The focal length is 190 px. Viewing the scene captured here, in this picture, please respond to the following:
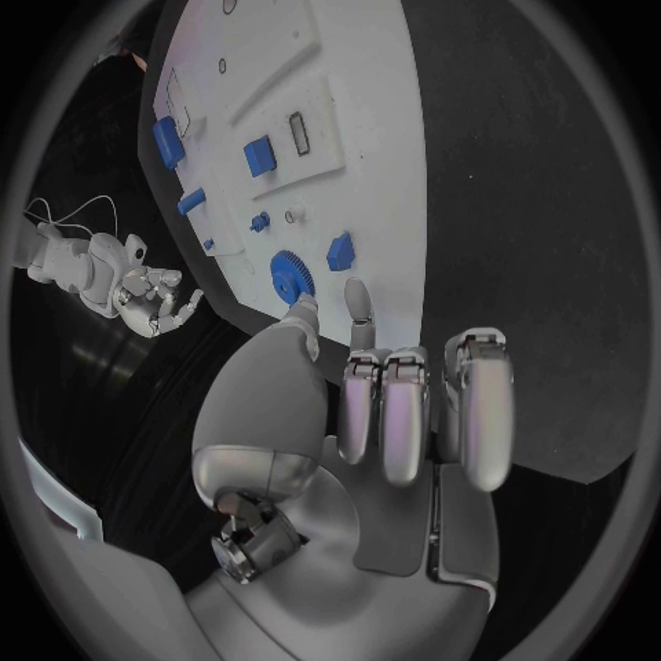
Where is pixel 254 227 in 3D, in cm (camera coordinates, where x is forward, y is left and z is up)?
(16.6, 8.1, 8.2)

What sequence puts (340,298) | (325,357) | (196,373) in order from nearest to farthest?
1. (340,298)
2. (325,357)
3. (196,373)

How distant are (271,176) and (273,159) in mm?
16

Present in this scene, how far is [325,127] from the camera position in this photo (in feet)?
0.282

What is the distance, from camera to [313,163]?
0.105 m

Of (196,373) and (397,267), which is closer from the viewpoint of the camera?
(397,267)

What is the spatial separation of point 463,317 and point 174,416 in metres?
1.169

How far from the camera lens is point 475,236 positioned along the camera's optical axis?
86mm

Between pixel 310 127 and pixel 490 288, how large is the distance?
0.142 metres

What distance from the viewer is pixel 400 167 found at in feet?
0.286

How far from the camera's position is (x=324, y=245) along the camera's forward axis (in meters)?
0.155

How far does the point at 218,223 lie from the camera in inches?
8.14

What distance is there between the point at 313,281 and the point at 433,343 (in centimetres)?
12.6

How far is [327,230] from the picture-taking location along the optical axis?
0.471 ft

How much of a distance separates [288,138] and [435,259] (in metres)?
0.120

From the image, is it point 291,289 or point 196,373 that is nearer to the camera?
point 291,289

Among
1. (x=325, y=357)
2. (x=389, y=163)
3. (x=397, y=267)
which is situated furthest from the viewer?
(x=325, y=357)

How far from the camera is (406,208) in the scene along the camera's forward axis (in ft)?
0.328

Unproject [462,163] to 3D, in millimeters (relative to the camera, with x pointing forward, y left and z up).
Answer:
(68, -66, 70)

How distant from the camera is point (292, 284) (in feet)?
0.605

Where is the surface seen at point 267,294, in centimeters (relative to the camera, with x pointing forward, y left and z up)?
(26.6, 10.0, 4.3)

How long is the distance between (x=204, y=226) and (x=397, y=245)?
28.1 centimetres

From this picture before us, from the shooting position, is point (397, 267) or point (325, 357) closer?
point (397, 267)
